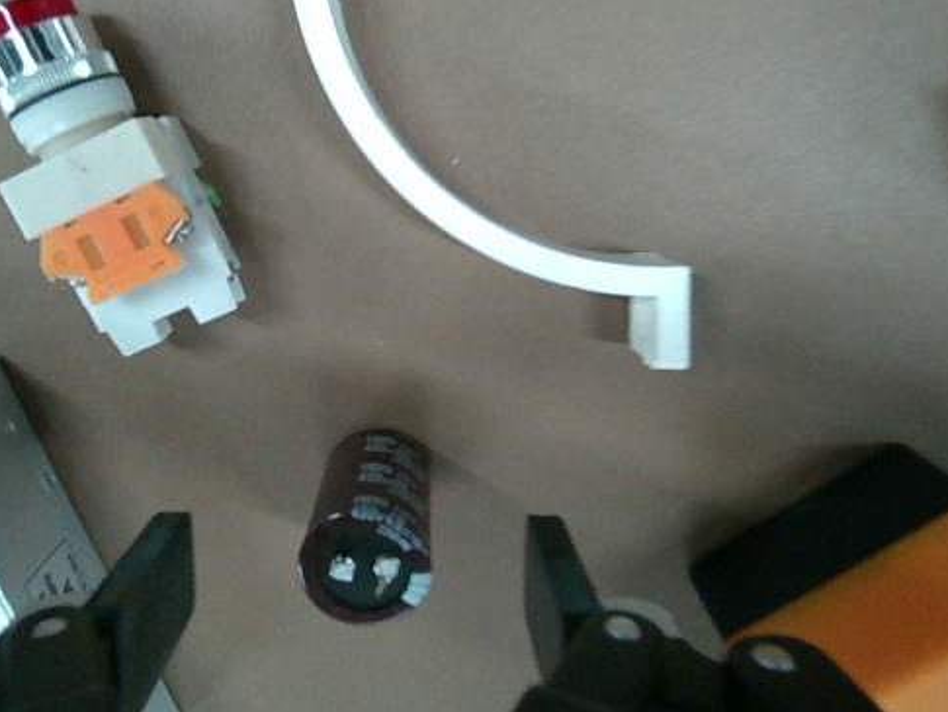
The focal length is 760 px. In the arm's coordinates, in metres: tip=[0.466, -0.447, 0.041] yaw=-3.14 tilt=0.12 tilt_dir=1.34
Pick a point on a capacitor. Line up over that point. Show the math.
Capacitor: pixel (366, 562)
Spot straight below the gripper: (357, 572)
Offset right in the picture ≈ 0.002 m
Offset up in the picture ≈ 0.003 m
Picture right, in the arm's axes = (cos(yaw), sin(yaw)) = (cos(-3.14), sin(-3.14)) = (-1.000, -0.002)
Picture up, in the arm's axes = (-sin(yaw), cos(yaw)) = (0.002, -1.000)
Move = offset right × picture right + offset up × picture up = 0.002 × (-1.000, -0.002) + 0.003 × (0.002, -1.000) = (-0.002, -0.003) m
Target = tip + move = (0.466, -0.447) + (-0.002, -0.003) = (0.464, -0.450) m
Distance to move = √((-0.002)² + (-0.003)²) = 0.004 m
Lined up already (within 0.02 m)? 0.004 < 0.02, so yes
